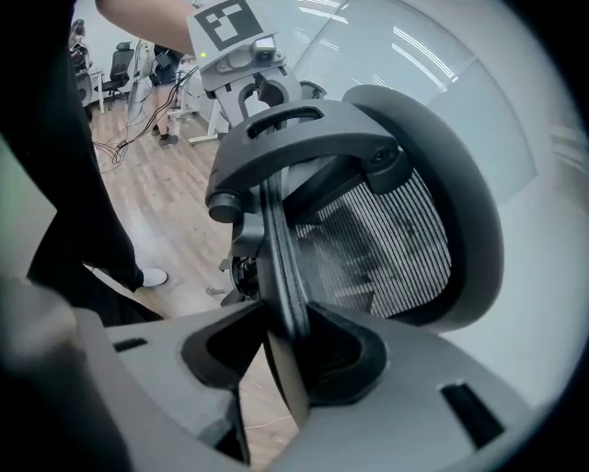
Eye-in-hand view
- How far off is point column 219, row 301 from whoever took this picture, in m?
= 0.900
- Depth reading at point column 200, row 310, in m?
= 0.801
